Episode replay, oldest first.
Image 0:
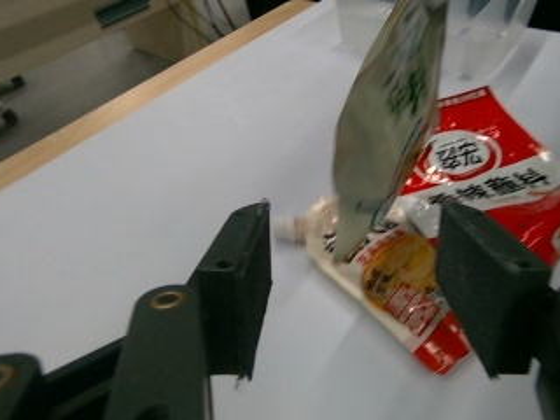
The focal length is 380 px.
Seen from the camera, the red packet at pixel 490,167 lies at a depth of 32.8 centimeters.
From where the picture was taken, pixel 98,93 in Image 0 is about 178.0 centimeters away.
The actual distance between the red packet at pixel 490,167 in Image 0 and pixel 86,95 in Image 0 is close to 185.2 centimeters.
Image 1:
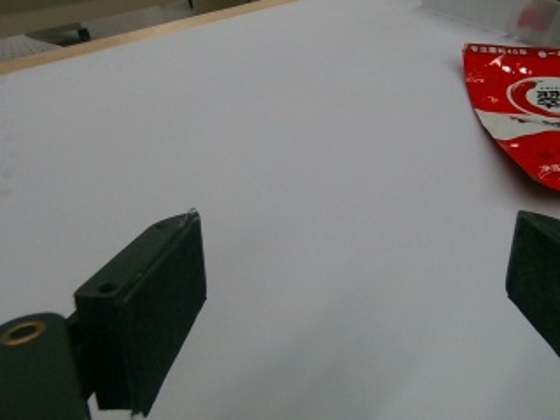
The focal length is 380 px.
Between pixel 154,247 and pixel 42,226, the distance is 19.2 centimeters.
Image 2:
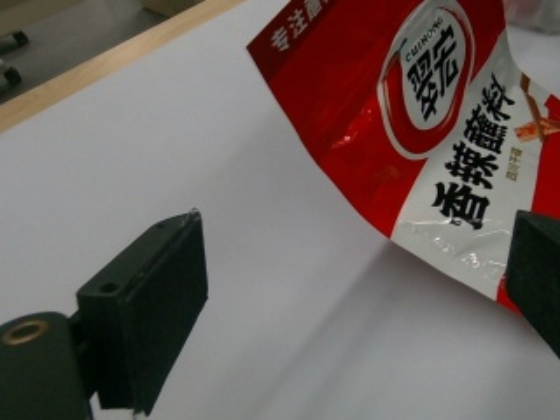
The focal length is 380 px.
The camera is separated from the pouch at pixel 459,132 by 19.8 centimeters.
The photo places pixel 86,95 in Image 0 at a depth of 177.8 centimeters.
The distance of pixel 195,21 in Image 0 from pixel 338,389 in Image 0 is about 169.9 centimeters.
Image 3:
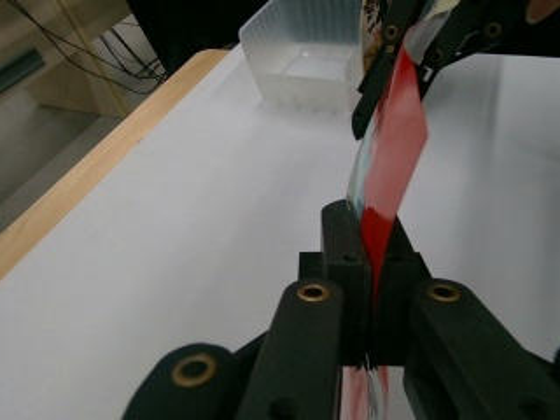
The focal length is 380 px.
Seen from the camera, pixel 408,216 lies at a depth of 34.4 centimeters.
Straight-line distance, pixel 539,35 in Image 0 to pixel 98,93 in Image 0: 176.8 centimeters.
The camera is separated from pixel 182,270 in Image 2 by 8.8 centimeters.
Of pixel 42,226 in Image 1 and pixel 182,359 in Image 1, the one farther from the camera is pixel 42,226 in Image 1.
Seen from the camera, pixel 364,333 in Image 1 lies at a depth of 17.6 centimeters.
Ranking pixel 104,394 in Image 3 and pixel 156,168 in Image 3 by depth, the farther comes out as pixel 156,168 in Image 3.
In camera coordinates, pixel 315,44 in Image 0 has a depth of 53.3 centimeters.
